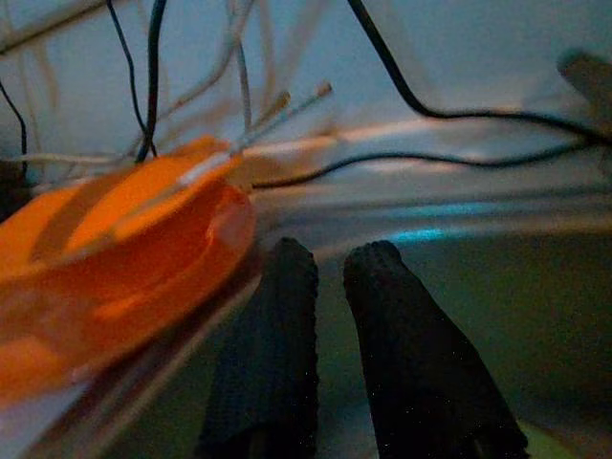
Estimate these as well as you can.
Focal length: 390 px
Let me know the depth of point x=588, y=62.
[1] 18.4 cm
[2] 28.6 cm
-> 1
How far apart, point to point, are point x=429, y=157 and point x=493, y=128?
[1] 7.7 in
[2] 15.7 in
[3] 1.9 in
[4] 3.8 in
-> 3
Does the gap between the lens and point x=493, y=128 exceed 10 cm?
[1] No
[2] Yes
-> 2
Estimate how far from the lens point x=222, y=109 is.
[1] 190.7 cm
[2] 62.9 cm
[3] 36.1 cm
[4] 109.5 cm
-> 3
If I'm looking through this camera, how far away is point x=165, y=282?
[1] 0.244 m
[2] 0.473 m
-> 1
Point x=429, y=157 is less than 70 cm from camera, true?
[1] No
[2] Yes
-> 2
